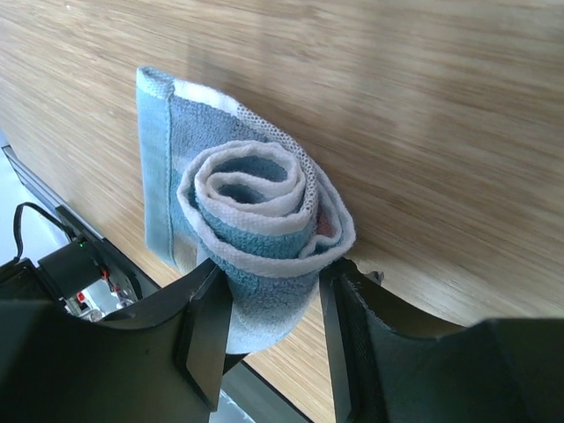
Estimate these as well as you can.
| the towel at pixel (233,189) side relative to gripper (left/right) | Left |
